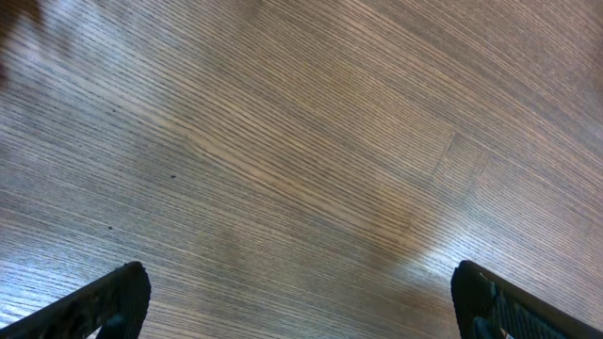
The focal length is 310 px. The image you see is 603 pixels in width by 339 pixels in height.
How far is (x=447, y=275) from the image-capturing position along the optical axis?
23.7cm

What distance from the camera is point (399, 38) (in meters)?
0.21

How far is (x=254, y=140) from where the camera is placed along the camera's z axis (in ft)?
0.64

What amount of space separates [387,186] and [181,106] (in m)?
0.15

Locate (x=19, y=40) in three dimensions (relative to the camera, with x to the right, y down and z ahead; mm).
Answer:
(-150, -68, 160)

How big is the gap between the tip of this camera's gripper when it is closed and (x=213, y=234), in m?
0.11

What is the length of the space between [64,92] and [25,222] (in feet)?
0.25

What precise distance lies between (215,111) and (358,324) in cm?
17.9

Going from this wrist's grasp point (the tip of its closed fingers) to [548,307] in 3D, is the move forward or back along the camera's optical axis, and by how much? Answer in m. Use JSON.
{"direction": "back", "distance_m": 0.030}

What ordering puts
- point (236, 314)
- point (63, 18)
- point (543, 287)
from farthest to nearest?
point (543, 287), point (236, 314), point (63, 18)

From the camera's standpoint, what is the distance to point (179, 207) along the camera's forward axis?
186 mm

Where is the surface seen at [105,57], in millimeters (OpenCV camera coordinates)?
(-111, -63, 170)

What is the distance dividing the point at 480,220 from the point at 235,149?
0.20 meters

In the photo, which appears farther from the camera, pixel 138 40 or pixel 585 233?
pixel 585 233

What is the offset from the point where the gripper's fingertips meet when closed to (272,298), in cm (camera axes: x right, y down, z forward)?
(-1.9, 5.3, 11.0)

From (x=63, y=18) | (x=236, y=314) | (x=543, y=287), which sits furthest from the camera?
(x=543, y=287)

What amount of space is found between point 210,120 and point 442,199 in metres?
0.18

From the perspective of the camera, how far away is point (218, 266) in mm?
195

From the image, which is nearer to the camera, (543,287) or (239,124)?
(239,124)

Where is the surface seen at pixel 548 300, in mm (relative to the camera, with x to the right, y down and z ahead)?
(217, 115, 267)

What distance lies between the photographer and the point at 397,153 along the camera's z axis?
0.22 m

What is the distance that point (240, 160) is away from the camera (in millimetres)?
192

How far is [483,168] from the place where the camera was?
9.35 inches

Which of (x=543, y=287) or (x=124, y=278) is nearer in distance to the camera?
(x=124, y=278)

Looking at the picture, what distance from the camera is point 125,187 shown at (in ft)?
0.58

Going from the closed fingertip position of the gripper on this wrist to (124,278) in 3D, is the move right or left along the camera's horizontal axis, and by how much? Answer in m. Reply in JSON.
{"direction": "left", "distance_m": 0.048}

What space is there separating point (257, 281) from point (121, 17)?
0.18 metres
